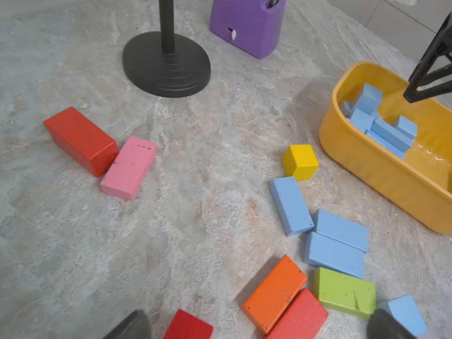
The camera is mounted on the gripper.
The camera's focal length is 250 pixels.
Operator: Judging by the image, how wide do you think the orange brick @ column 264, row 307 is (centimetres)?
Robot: Around 2.8 centimetres.
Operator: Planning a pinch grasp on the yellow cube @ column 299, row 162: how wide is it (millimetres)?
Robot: Around 41 millimetres.
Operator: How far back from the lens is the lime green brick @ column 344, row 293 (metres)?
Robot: Around 0.228 metres.
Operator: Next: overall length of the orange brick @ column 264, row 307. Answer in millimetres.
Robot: Around 58 millimetres.
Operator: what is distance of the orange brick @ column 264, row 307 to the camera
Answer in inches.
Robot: Around 8.1 inches.
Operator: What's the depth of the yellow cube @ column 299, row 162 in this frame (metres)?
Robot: Around 0.275 metres.
